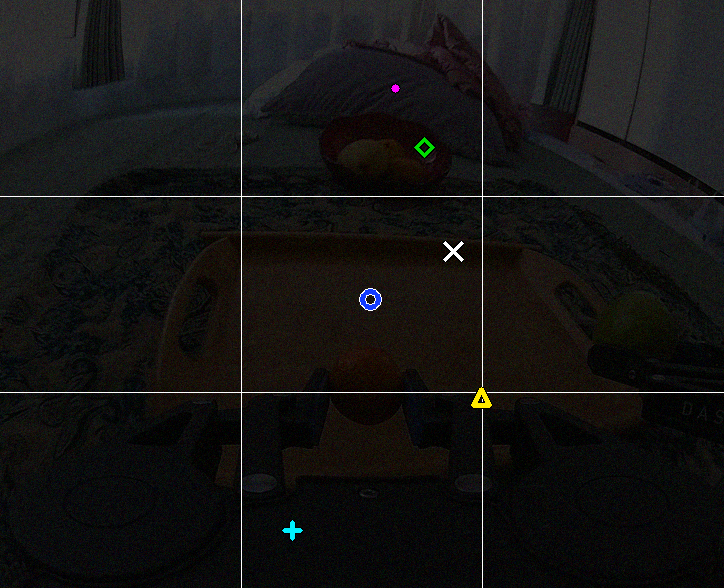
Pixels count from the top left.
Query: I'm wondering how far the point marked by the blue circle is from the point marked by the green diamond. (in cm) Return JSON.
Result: {"value_cm": 40}
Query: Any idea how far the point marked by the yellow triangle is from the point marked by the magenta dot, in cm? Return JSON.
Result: {"value_cm": 87}
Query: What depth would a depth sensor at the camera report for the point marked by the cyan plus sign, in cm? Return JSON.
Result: {"value_cm": 5}
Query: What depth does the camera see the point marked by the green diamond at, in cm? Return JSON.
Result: {"value_cm": 59}
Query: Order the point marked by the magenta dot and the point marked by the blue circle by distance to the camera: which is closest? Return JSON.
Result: {"value": "point marked by the blue circle"}
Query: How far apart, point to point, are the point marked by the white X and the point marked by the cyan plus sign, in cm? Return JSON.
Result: {"value_cm": 36}
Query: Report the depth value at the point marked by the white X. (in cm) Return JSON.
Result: {"value_cm": 38}
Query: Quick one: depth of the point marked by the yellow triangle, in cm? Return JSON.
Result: {"value_cm": 24}
